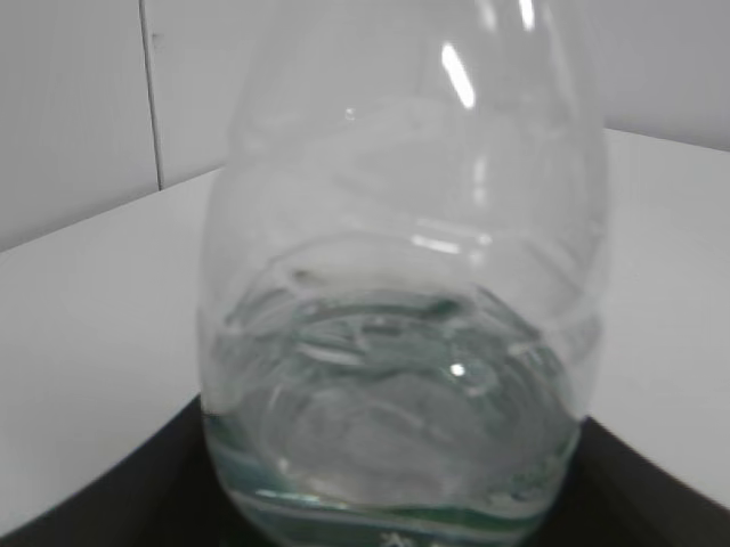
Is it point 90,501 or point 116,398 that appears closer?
point 90,501

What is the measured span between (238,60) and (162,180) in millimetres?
99

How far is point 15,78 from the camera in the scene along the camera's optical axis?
259mm

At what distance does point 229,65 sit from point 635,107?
1.319 feet

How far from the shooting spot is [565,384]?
216 millimetres

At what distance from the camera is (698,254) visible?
1.058 feet

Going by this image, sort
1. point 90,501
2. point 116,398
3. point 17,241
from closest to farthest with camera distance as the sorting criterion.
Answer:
point 90,501
point 116,398
point 17,241

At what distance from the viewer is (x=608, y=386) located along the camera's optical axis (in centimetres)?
21.7

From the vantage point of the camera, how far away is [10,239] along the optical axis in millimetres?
277

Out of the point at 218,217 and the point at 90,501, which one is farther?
the point at 218,217

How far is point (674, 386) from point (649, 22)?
432 mm

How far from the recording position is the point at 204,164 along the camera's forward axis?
383 mm

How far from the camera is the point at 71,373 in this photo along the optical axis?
19.9 centimetres

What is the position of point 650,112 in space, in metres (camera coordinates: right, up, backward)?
(0.280, 0.140, -0.554)

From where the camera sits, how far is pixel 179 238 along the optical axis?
0.29 metres

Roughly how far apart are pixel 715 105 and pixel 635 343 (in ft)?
1.29

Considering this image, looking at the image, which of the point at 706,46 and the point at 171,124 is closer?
the point at 171,124

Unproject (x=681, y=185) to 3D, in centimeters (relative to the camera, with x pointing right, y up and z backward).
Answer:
(23.5, 5.2, -42.1)

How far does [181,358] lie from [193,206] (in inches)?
5.46

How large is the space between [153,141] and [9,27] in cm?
9.9

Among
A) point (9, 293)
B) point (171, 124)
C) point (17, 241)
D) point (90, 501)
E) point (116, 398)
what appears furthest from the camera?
point (171, 124)

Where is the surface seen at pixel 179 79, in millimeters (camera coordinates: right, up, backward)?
(-113, 107, -343)

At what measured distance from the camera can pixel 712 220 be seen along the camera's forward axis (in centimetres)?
36.7
